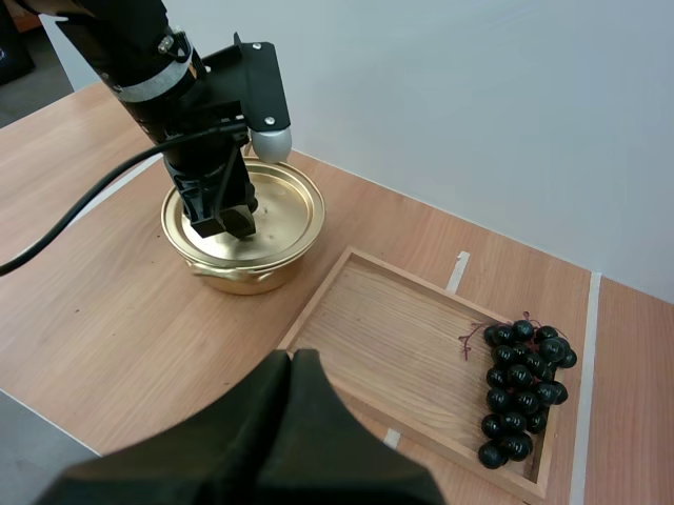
> depth check: the spot at [20, 175] vs the grapes at [521, 384], which is farther
Reply in plain English.
Looking at the spot at [20, 175] and the grapes at [521, 384], the one further back is the spot at [20, 175].
> is the pot at [243, 276] further away than 10 inches from cam
Yes
> What's the 3D distance the grapes at [521, 384] to the pot at [243, 276]? Reply in plain English.
In the real scene, the grapes at [521, 384] and the pot at [243, 276] are separated by 10.7 inches, point to point.
> How far is the spot at [427, 179] from where the picture was taken? Reply in plain English.
The camera sees the spot at [427, 179] at a depth of 21.9 inches.
> Depth of the spot at [473, 78] from the viewer? Reply in plain English.
The z-distance from the camera to the spot at [473, 78] is 17.2 inches.
> the depth at the spot at [271, 250]? Reply in plain English.
The spot at [271, 250] sits 16.0 inches from the camera.
> Pick the nearer of the spot at [57, 84] and the spot at [475, 229]. Reply in plain English.
Looking at the spot at [57, 84] and the spot at [475, 229], what sits nearer the lens is the spot at [475, 229].
